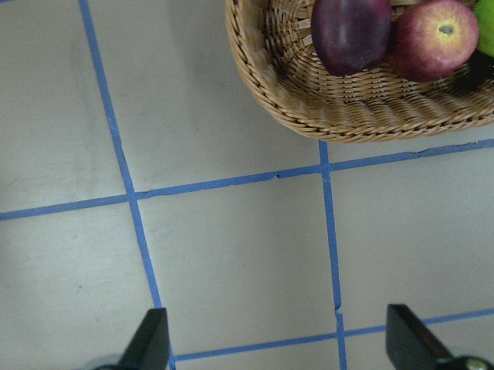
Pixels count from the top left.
(1) In order to align with the maroon apple at pixel 349,28, should the arm translate left or right?
Solution: right
(2) Does the red apple at pixel 434,40 lie closer than 100 mm to the tips of the claw?
Solution: no
(3) up or down in the cam view to aim at the maroon apple at pixel 349,28
Solution: up
(4) Give the depth of the maroon apple at pixel 349,28 relative to the camera.
Solution: roughly 318 mm
